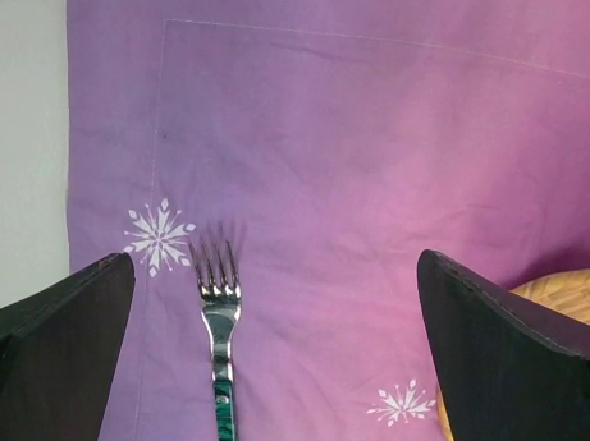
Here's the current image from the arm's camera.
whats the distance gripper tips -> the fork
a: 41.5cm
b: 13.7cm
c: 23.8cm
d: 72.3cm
b
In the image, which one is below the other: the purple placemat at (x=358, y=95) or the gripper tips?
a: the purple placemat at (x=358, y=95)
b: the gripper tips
b
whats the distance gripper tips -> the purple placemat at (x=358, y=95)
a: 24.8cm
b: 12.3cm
b
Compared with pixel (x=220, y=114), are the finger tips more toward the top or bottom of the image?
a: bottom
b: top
a
